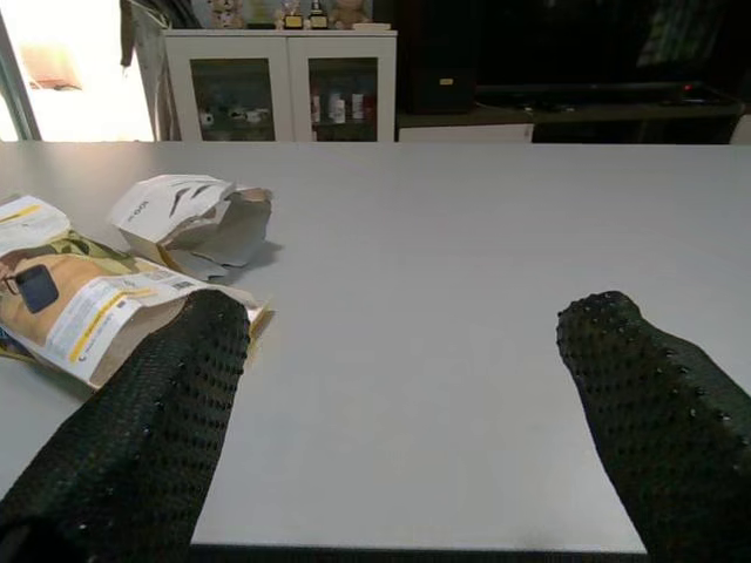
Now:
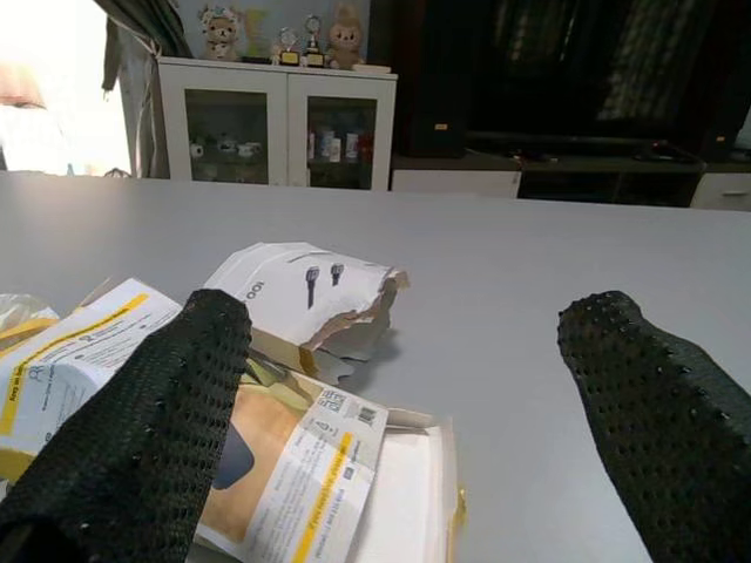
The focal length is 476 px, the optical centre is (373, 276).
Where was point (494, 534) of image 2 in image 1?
[263, 366]
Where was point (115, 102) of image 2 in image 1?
[134, 77]
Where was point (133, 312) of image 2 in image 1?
[23, 217]
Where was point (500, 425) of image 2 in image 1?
[319, 304]
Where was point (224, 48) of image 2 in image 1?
[229, 16]
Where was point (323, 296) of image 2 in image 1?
[182, 206]
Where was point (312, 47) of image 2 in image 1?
[316, 9]
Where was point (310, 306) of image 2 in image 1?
[171, 215]
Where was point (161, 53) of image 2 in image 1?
[171, 26]
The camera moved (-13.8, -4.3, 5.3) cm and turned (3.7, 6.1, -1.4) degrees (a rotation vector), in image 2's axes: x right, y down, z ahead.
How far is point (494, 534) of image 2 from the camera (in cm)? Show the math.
Match in image 1: (263, 366)
Lens distortion: small
With the camera's turn undone = (263, 366) rotated by (-3.7, -6.1, 1.4) degrees = (203, 398)
Parallax in x = 203 - 494 = -291 px
Pixels from centre = 203 - 373 = -170 px
Depth = (focal length · move right - pixels from centre · move ahead) / parallax = (476 · (-13.8) - (-170) · 5.3) / (-291) = (-6568.8 - (-901)) / (-291) = -5667.8 / (-291) = 19.5 cm
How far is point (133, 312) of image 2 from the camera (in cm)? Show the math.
Match in image 1: (23, 217)
Lens distortion: small
With the camera's turn undone = (23, 217) rotated by (-3.7, -6.1, 1.4) degrees = (-58, 234)
Parallax in x = -58 - 133 = -191 px
Pixels from centre = -58 - 373 = -431 px
Depth = (focal length · move right - pixels from centre · move ahead) / parallax = (476 · (-13.8) - (-431) · 5.3) / (-191) = (-6568.8 - (-2284.3)) / (-191) = -4284.5 / (-191) = 22.4 cm
